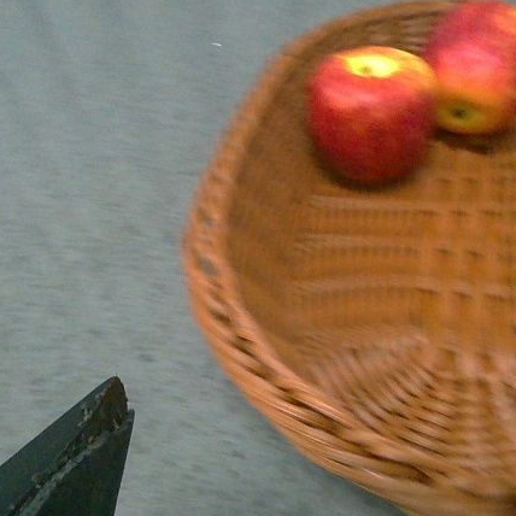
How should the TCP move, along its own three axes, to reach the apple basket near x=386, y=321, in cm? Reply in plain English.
Using the gripper's own axes, the move from the fingertips to the apple basket near x=386, y=321 is 4.4 centimeters right, 6.0 centimeters down and 11.1 centimeters forward.

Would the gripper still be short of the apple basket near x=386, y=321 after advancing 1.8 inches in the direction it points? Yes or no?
yes

